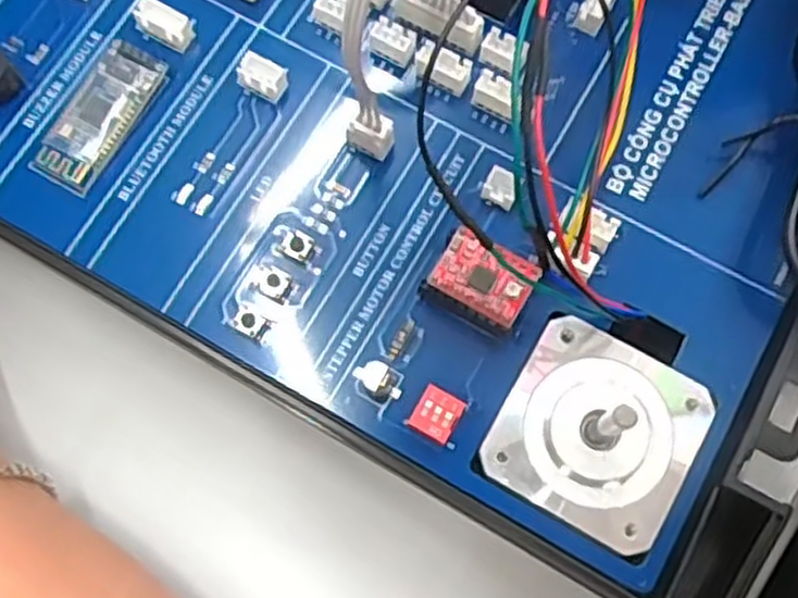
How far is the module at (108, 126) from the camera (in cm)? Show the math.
Edges: (146, 52), (56, 180)
Real size ≈ 3.8 cm
Size in the image = √((146 - 56)² + (180 - 52)²) = 156 px
Focal length ≈ 840 px
Distance from the camera = focal length · real size / size in the image = 840 · 3.8 / 156 = 20.5 cm
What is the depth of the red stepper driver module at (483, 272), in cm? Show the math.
Edges: (440, 254), (526, 302)
Real size ≈ 2.1 cm
Size in the image = √((526 - 440)² + (302 - 254)²) = 98 px
Distance from the camera = focal length · real size / size in the image = 840 · 2.1 / 98 = 18.0 cm
